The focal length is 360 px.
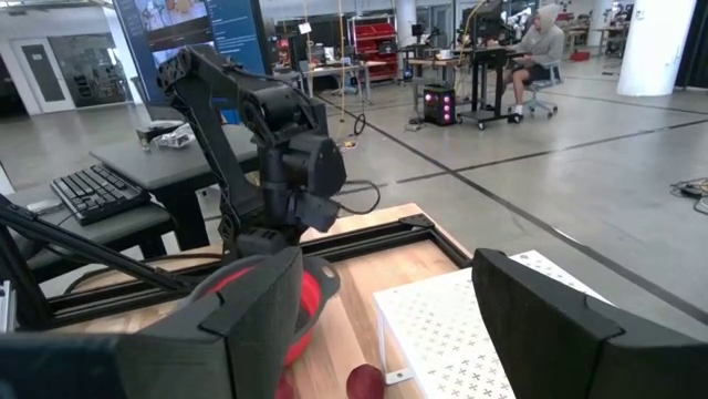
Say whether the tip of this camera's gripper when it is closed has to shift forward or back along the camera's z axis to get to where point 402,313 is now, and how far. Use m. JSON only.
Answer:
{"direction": "forward", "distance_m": 0.268}

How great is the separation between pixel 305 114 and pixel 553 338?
0.46 metres

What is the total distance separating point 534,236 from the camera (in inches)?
90.00

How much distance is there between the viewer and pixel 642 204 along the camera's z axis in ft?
8.31

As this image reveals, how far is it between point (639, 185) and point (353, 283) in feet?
10.27

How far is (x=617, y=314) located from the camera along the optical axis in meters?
0.07

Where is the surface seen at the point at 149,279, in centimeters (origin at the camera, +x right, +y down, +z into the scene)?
(-36.4, 14.3, 63.4)

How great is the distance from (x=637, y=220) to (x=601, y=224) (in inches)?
9.60

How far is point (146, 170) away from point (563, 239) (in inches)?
90.20

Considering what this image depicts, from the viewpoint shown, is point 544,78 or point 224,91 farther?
point 544,78

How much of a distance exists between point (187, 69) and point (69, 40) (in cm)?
608.7

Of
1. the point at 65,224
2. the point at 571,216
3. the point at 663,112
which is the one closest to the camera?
the point at 65,224

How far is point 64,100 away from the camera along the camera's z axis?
516.5 cm

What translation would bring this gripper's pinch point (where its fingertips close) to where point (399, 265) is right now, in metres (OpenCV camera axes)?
(0.079, 0.109, 0.585)

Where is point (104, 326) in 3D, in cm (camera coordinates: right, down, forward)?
(-42.7, 21.7, 60.8)

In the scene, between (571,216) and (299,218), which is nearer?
(299,218)

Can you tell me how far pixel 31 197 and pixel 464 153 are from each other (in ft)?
11.79

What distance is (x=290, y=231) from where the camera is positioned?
1.691ft

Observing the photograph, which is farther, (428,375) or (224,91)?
(224,91)

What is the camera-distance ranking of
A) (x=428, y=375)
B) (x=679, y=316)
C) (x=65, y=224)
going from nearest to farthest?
1. (x=428, y=375)
2. (x=65, y=224)
3. (x=679, y=316)

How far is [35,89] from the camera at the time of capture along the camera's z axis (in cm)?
500.3

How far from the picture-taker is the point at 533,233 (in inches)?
91.62

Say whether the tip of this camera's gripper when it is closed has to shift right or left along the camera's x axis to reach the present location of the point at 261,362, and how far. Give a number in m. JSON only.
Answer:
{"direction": "left", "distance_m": 0.030}

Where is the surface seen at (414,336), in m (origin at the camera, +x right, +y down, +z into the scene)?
(0.058, 0.132, 0.345)

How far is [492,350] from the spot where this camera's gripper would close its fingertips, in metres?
0.27

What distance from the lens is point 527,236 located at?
2294 mm

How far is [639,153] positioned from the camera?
340.4 cm
